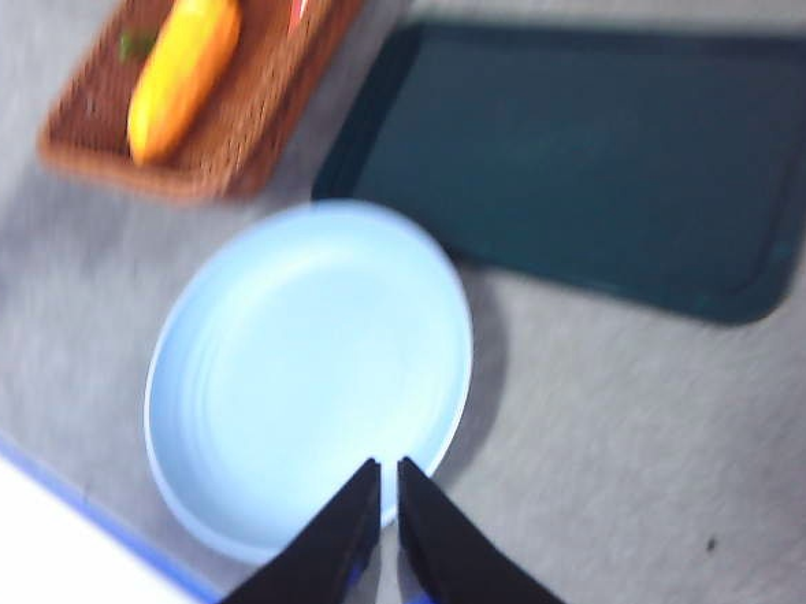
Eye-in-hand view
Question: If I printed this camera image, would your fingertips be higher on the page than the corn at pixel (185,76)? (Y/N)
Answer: N

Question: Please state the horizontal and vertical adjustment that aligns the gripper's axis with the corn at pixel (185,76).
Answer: 14.3 centimetres to the left, 7.9 centimetres up

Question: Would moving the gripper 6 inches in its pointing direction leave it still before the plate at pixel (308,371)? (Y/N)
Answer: Y

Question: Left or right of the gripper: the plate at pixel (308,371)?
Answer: left

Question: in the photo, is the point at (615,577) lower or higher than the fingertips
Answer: lower

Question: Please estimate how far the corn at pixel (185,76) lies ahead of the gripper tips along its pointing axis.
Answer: 37.4 centimetres

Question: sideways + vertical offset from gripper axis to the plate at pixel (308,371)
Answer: 4.5 centimetres to the left, 8.0 centimetres down

